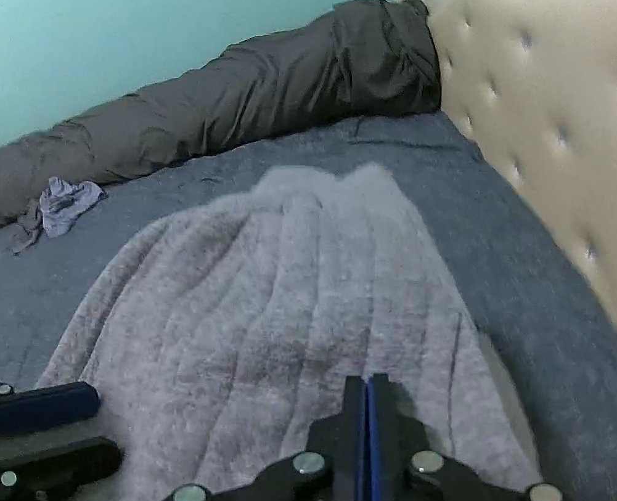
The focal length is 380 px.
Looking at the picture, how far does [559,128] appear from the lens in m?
0.347

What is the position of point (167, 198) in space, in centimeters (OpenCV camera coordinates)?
(-31.2, -11.8, 79.4)

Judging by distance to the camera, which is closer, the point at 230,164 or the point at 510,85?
the point at 510,85

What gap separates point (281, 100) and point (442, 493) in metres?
0.842

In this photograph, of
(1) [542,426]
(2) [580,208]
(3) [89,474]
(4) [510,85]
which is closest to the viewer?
(3) [89,474]

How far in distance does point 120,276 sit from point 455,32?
669 millimetres

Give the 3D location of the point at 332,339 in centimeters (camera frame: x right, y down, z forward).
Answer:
(0.9, 3.3, 14.0)

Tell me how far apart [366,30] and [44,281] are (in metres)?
0.865

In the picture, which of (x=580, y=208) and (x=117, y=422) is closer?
(x=117, y=422)

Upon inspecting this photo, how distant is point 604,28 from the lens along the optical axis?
22.2 centimetres

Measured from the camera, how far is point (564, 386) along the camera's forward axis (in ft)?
0.888

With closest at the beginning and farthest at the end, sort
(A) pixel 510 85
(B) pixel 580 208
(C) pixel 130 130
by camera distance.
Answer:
(B) pixel 580 208 < (A) pixel 510 85 < (C) pixel 130 130

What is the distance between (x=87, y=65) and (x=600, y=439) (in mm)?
1467

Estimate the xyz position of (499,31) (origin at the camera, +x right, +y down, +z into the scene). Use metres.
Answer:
(0.252, -0.320, 0.421)

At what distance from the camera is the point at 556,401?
26.3 cm

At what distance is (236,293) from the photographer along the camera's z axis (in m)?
0.174

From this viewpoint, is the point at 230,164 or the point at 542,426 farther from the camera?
the point at 230,164

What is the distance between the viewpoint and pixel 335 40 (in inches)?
29.32

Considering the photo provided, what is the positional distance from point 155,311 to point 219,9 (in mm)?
1066

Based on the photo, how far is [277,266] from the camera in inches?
7.10

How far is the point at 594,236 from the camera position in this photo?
12.54 inches

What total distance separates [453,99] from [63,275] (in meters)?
0.871

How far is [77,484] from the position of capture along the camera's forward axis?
106mm
